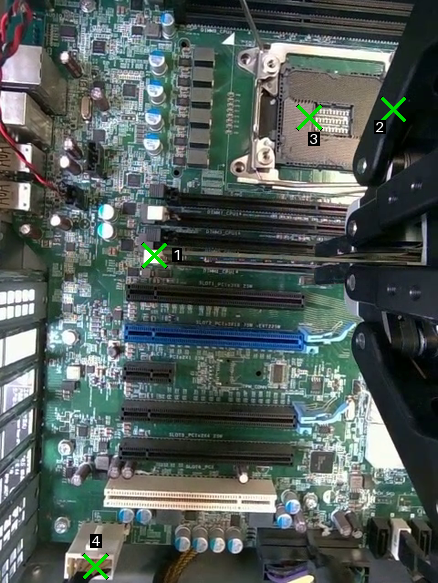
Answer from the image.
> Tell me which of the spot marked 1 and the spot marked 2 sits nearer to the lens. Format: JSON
{"result": "spot marked 2"}
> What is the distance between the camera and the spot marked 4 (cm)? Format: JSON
{"result_cm": 16.1}
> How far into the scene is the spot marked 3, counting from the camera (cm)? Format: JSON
{"result_cm": 18.5}
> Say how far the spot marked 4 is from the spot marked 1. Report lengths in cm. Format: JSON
{"result_cm": 14.4}
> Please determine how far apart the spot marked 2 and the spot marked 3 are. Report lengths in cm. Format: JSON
{"result_cm": 10.9}
